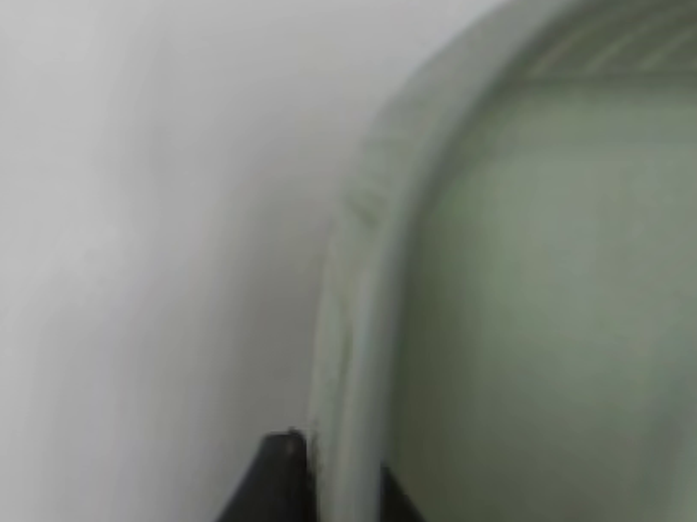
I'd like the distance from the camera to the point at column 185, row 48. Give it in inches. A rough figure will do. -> Roughly 9 inches.
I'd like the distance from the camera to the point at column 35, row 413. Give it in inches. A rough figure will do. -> Roughly 9 inches.
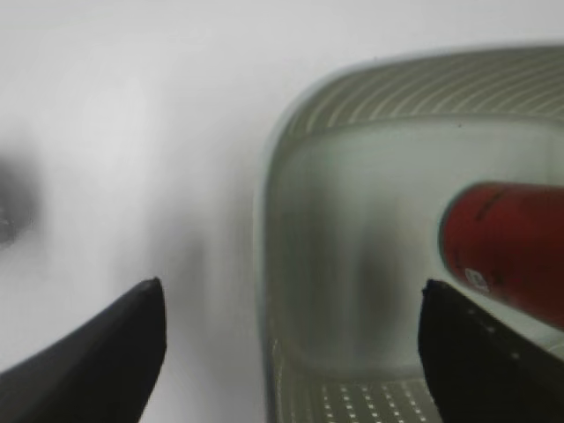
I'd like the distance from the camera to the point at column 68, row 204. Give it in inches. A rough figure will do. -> Roughly 7 inches.
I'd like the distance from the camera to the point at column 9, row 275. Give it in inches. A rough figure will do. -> Roughly 7 inches.
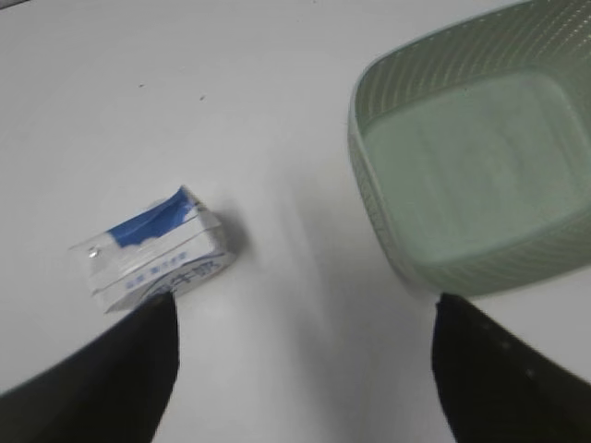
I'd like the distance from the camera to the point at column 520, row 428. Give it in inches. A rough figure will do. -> Roughly 3 inches.
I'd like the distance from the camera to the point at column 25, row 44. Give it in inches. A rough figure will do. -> Roughly 14 inches.
